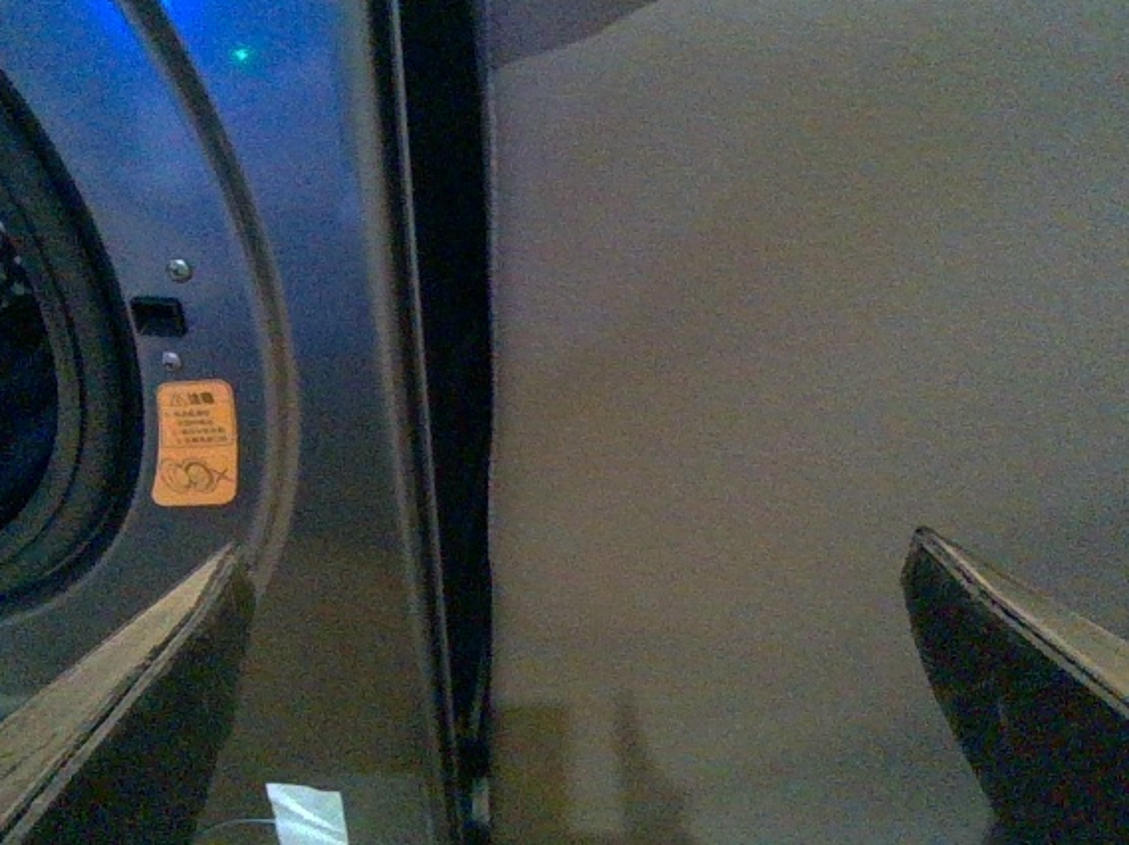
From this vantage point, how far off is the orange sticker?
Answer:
About 285 mm.
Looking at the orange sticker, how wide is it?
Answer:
Around 31 mm across.
